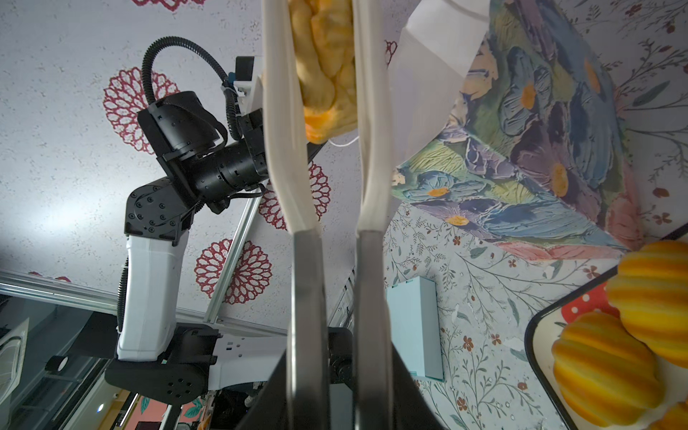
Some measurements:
Can you see whether pixel (622,174) or pixel (182,367) is farther from the camera? Answer in a sentence.
=> Of pixel (622,174) and pixel (182,367), the one farther from the camera is pixel (182,367).
Depth to pixel (421,331), please. Tell me briefly.
=> The z-distance from the camera to pixel (421,331) is 408 millimeters.
For this image, is the camera closer to pixel (440,401) or not, when compared with pixel (223,178)?
=> no
Camera distance of pixel (146,342)? Answer in a sentence.
=> Relative to the camera, pixel (146,342) sits at a depth of 320 millimeters.
What depth would a depth sensor at the camera report for pixel (423,179)? Tell me briefly.
=> The depth at pixel (423,179) is 210 millimeters.
